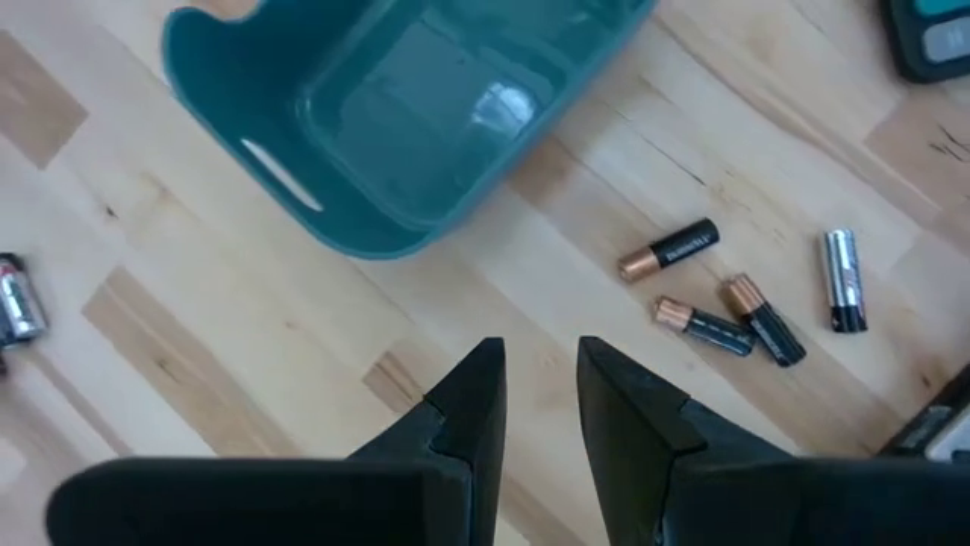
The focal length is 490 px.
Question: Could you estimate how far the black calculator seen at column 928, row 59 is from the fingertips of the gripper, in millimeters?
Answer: about 253 mm

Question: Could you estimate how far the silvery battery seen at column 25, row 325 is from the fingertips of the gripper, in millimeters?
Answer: about 324 mm

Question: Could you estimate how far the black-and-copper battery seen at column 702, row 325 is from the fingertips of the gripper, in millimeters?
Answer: about 157 mm

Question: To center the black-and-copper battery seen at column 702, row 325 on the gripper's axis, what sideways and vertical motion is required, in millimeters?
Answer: 91 mm to the right and 49 mm down

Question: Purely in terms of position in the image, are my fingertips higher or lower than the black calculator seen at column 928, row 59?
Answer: lower

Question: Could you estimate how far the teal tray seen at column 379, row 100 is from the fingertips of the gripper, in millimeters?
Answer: about 204 mm

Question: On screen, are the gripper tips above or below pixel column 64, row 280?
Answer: below

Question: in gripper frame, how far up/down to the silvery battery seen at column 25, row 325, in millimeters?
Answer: 68 mm down

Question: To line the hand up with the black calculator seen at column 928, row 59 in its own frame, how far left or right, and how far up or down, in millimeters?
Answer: 191 mm to the right and 70 mm up

